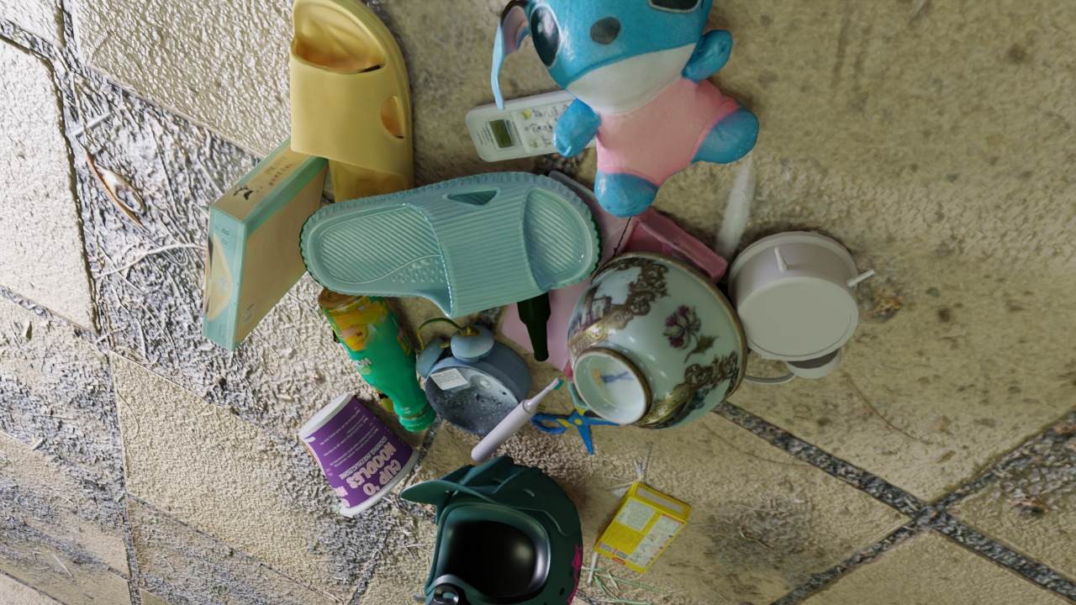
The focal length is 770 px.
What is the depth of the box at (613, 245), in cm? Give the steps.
Opposite edges: (501, 330), (725, 263)
True size parallel to the image plane ≈ 22.5 cm
Apparent size = √((725 - 501)² + (330 - 263)²) = 234 px
Distance = focal length · true size / apparent size = 770 · 22.5 / 234 = 74.0 cm
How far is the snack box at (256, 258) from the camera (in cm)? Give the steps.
Opposite edges: (280, 145), (231, 350)
True size parallel to the image plane ≈ 21.0 cm
Apparent size = √((280 - 231)² + (350 - 145)²) = 211 px
Distance = focal length · true size / apparent size = 770 · 21.0 / 211 = 76.6 cm
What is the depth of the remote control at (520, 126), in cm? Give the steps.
Opposite edges: (465, 119), (574, 99)
True size parallel to the image plane ≈ 9.2 cm
Apparent size = √((574 - 465)² + (119 - 99)²) = 111 px
Distance = focal length · true size / apparent size = 770 · 9.2 / 111 = 63.8 cm
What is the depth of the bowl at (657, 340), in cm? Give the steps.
Opposite edges: (567, 342), (747, 342)
True size parallel to the image plane ≈ 15.2 cm
Apparent size = 747 - 567 = 180 px
Distance = focal length · true size / apparent size = 770 · 15.2 / 180 = 65.0 cm
